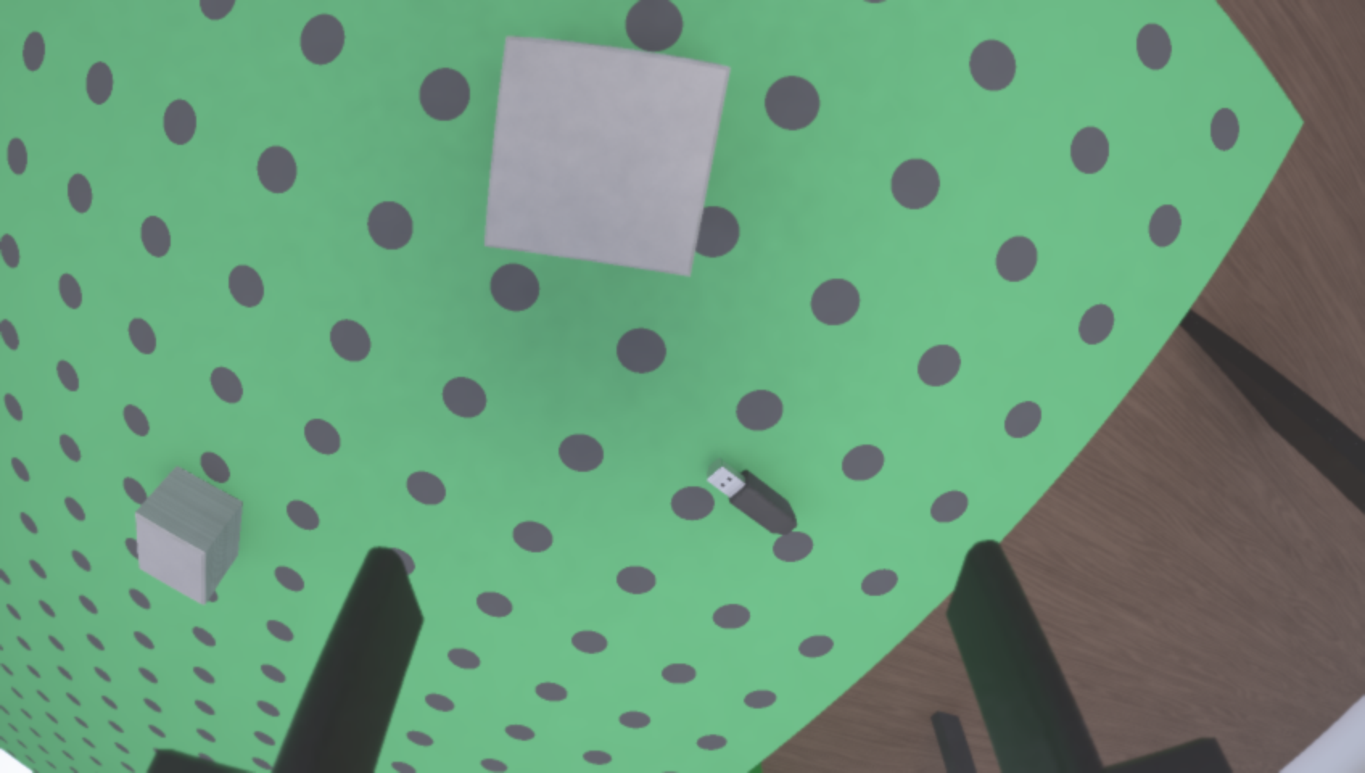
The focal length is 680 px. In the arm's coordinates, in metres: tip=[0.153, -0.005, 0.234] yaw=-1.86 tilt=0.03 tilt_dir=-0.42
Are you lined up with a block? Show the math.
Block: at (602, 153)
Where the gripper would land: (679, 277)
Error right in the image ≈ -0.017 m
Error up in the image ≈ 0.048 m
Image right, in the arm's axes = (cos(yaw), sin(yaw)) = (cos(-1.86), sin(-1.86)) = (-0.285, -0.958)
Image up, in the arm's axes = (-sin(yaw), cos(yaw)) = (0.958, -0.285)
Move = error right × image right + error up × image up = -0.017 × (-0.285, -0.958) + 0.048 × (0.958, -0.285) = (0.051, 0.003) m
Goal = tip + move = (0.153, -0.005) + (0.051, 0.003) = (0.204, -0.002) m
Length of the move = √(0.051² + 0.003²) = 0.051 m
Lined up (within 0.02 m)? 0.051 ≥ 0.02, so no
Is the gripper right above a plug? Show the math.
Plug: at (754, 498)
Where the gripper would land: (679, 277)
Error right in the image ≈ 0.026 m
Error up in the image ≈ -0.080 m
Image right, in the arm's axes = (cos(yaw), sin(yaw)) = (cos(-1.86), sin(-1.86)) = (-0.285, -0.958)
Image up, in the arm's axes = (-sin(yaw), cos(yaw)) = (0.958, -0.285)
Move = error right × image right + error up × image up = 0.026 × (-0.285, -0.958) + (-0.080) × (0.958, -0.285) = (-0.084, -0.002) m
Goal = tip + move = (0.153, -0.005) + (-0.084, -0.002) = (0.069, -0.007) m
Length of the move = √((-0.084)² + (-0.002)²) = 0.084 m
Lined up (within 0.02 m)? 0.084 ≥ 0.02, so no
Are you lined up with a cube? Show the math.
Cube: at (189, 533)
Where the gripper would land: (679, 277)
Error right in the image ≈ -0.208 m
Error up in the image ≈ -0.091 m
Image right, in the arm's axes = (cos(yaw), sin(yaw)) = (cos(-1.86), sin(-1.86)) = (-0.285, -0.958)
Image up, in the arm's axes = (-sin(yaw), cos(yaw)) = (0.958, -0.285)
Move = error right × image right + error up × image up = -0.208 × (-0.285, -0.958) + (-0.091) × (0.958, -0.285) = (-0.028, 0.225) m
Goal = tip + move = (0.153, -0.005) + (-0.028, 0.225) = (0.125, 0.220) m
Length of the move = √((-0.028)² + 0.225²) = 0.227 m
Lined up (within 0.02 m)? 0.227 ≥ 0.02, so no
